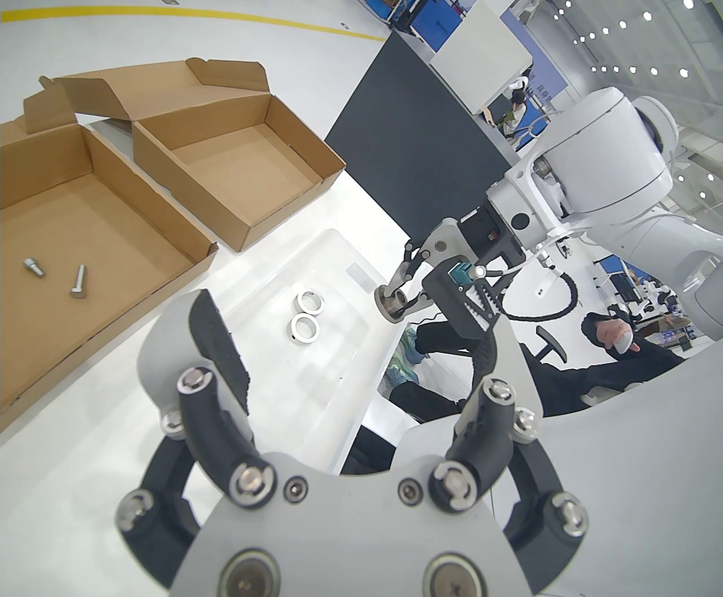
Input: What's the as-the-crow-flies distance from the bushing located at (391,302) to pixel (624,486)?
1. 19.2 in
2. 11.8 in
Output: 2
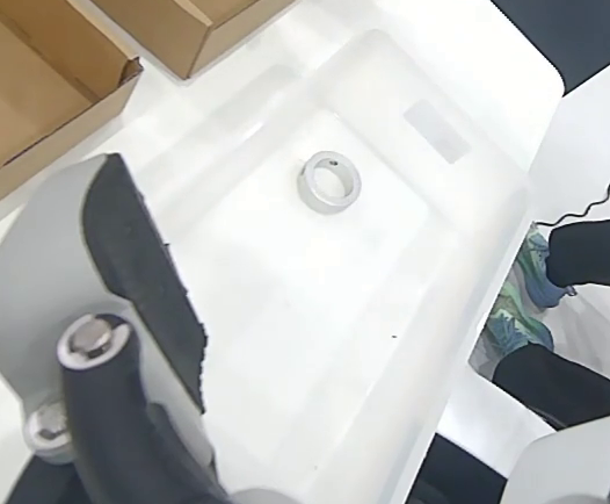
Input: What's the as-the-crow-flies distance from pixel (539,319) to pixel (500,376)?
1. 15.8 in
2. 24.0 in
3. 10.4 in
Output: 3
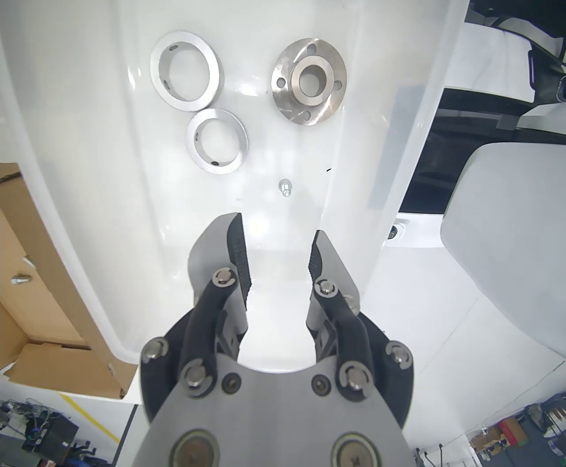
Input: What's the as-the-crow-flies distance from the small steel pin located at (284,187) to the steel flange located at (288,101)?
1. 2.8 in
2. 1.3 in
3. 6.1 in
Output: 1
